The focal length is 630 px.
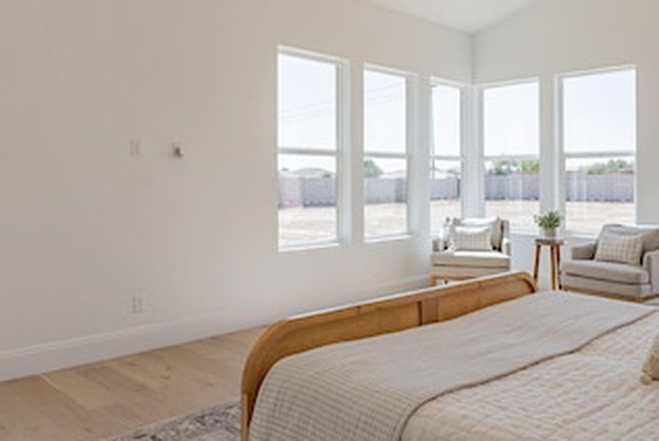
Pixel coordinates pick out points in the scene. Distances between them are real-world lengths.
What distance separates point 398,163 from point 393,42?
1.21m

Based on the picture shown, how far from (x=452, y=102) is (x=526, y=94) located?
83 centimetres

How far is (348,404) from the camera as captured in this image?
5.76 feet

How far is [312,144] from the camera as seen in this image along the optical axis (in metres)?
5.59

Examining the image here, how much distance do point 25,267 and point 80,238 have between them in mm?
357

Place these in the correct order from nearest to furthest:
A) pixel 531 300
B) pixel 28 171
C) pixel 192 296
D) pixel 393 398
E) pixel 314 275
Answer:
pixel 393 398 → pixel 531 300 → pixel 28 171 → pixel 192 296 → pixel 314 275

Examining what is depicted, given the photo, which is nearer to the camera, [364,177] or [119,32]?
[119,32]

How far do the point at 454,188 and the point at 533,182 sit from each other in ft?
2.89

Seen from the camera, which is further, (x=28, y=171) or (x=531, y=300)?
(x=28, y=171)

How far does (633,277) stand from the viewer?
4.67 metres

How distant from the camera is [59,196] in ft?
13.0

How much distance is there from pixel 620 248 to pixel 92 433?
3991mm

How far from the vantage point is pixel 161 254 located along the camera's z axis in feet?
14.7

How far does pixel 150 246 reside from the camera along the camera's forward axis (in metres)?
4.43

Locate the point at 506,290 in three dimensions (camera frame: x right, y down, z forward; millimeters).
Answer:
(878, 338, 3102)

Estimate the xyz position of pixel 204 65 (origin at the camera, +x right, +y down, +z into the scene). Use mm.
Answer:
(-917, -1155, 4632)

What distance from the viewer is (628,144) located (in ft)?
19.1

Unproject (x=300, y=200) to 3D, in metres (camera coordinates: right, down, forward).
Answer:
(-0.25, -0.19, 5.53)

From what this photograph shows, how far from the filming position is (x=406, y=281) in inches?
252

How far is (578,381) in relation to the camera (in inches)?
73.6

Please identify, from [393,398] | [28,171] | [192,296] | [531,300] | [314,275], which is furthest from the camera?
[314,275]

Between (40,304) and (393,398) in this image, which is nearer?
(393,398)

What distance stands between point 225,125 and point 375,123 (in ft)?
5.95
